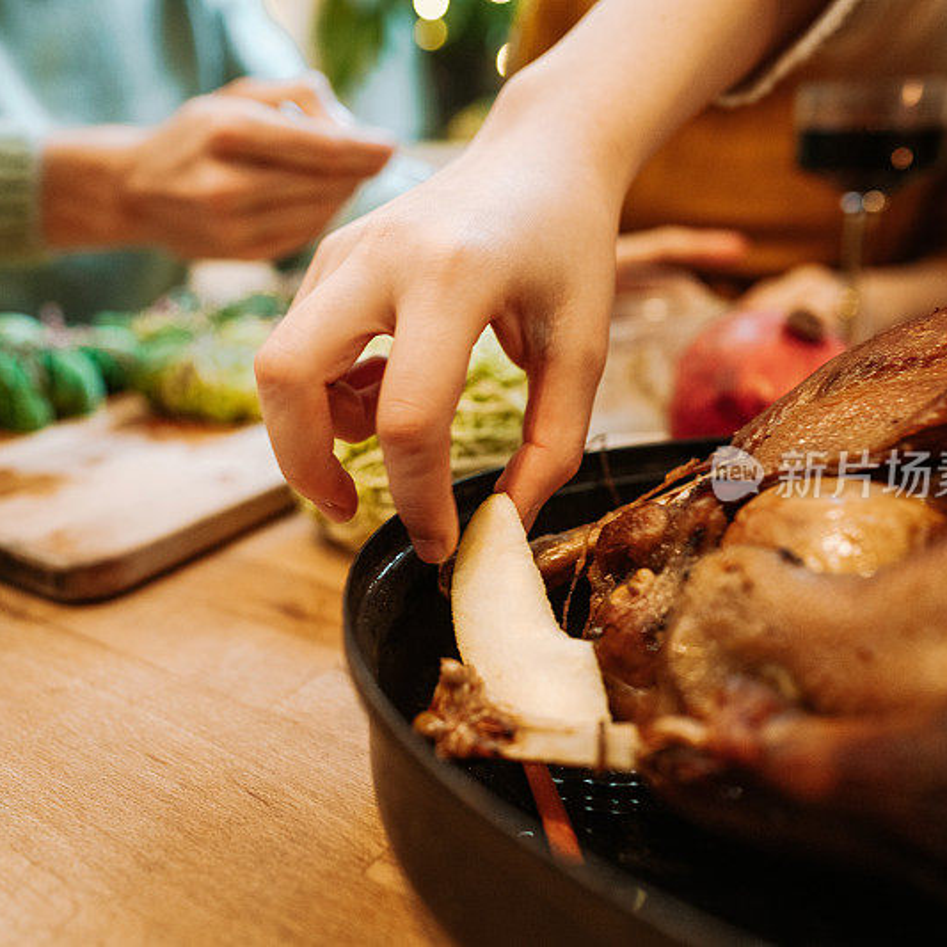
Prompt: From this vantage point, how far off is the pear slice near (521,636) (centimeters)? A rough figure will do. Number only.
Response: 34

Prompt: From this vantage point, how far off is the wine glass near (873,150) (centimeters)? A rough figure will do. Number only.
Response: 74

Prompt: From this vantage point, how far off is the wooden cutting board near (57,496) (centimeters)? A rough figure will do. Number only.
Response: 60

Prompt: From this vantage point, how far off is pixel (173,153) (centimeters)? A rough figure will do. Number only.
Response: 74

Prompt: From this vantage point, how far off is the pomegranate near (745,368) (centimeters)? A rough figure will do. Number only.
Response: 59

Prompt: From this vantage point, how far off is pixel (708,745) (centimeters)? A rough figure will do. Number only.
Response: 29

